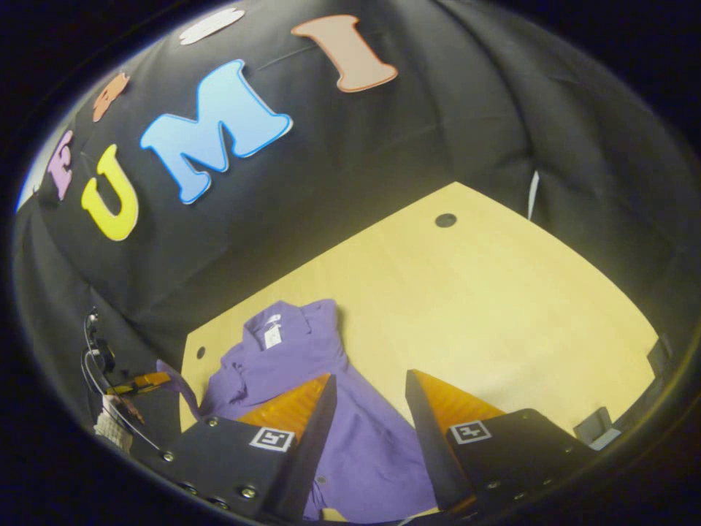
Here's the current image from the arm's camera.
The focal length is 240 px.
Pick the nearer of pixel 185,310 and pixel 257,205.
Pixel 257,205
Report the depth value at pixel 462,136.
Approximately 20.5 inches
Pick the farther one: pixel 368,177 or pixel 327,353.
Pixel 368,177
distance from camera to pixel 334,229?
Approximately 26.4 inches
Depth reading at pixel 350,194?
Approximately 24.1 inches
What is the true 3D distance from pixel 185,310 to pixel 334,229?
Approximately 26.8 inches
